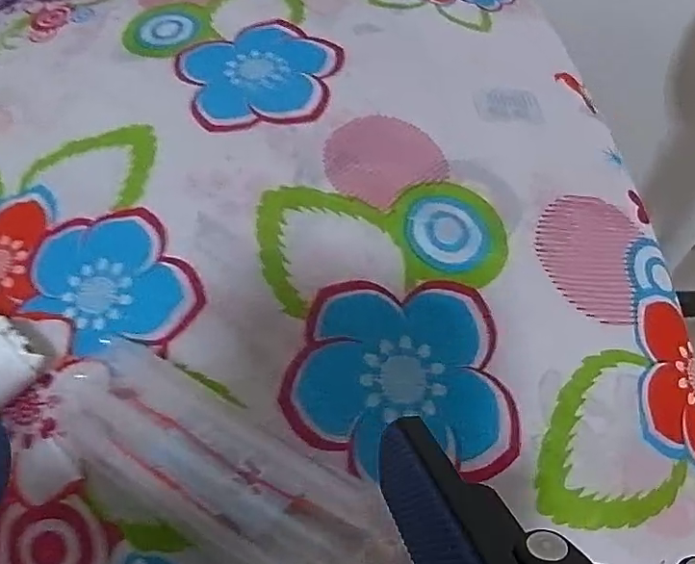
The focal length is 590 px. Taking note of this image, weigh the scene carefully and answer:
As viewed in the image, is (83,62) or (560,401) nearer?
(560,401)

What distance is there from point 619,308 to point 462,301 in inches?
2.63

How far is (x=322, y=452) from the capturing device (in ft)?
0.58

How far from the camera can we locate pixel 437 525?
92 mm

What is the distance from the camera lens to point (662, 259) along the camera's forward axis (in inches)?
9.22

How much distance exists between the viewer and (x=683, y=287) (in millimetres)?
978

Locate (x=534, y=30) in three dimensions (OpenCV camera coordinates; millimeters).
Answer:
(119, -144, 320)

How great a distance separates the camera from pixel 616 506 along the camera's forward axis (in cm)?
17.5

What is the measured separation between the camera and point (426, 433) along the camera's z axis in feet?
0.36

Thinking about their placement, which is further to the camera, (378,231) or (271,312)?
(378,231)

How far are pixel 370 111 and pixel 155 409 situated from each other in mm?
163

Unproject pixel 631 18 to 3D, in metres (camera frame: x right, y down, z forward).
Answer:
(0.313, -0.260, 0.525)

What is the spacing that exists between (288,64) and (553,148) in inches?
5.33

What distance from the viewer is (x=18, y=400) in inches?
6.92

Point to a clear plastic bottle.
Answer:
[225,467]

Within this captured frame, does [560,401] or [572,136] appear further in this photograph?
[572,136]

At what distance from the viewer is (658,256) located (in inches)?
9.24

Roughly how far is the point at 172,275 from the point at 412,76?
158 millimetres
